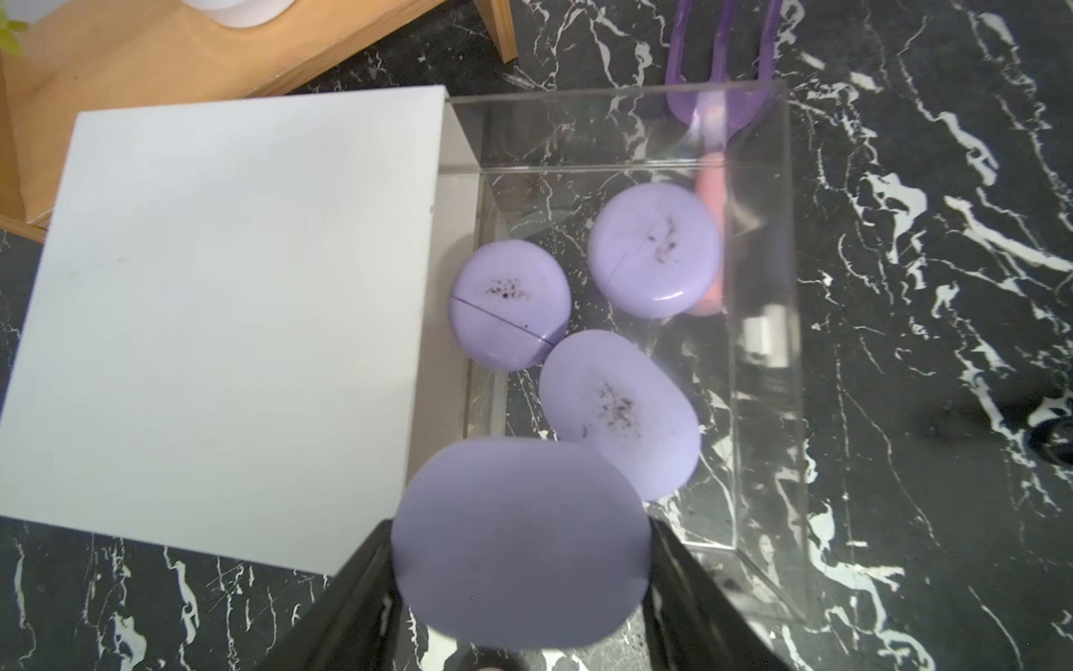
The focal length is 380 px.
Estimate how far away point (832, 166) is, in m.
0.252
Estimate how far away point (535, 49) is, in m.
0.297
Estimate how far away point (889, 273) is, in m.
0.237
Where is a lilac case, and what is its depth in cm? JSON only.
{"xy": [654, 239], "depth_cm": 12.9}
